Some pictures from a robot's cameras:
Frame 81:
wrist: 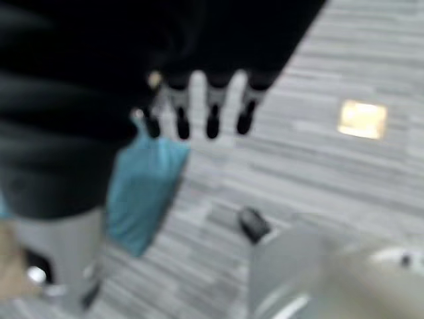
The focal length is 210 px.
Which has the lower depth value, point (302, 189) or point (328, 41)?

point (302, 189)

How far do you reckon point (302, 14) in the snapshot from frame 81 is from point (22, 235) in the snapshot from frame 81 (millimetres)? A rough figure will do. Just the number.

163

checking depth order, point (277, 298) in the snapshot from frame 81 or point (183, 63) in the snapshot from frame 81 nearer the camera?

point (183, 63) in the snapshot from frame 81

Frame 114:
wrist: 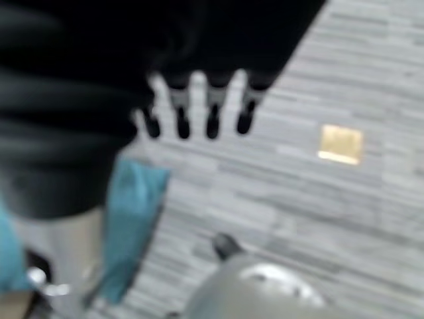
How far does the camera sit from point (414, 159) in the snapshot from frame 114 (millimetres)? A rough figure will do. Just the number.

585

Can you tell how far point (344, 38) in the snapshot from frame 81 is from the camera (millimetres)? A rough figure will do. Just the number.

709

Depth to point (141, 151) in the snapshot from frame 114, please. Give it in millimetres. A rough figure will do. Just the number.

667

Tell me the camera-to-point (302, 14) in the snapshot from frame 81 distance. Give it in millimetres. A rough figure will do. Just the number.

66

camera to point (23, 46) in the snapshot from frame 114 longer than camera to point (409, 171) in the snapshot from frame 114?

No

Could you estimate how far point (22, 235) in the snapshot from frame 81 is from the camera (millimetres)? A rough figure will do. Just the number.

114

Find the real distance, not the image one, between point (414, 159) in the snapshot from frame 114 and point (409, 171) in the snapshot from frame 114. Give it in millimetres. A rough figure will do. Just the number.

42

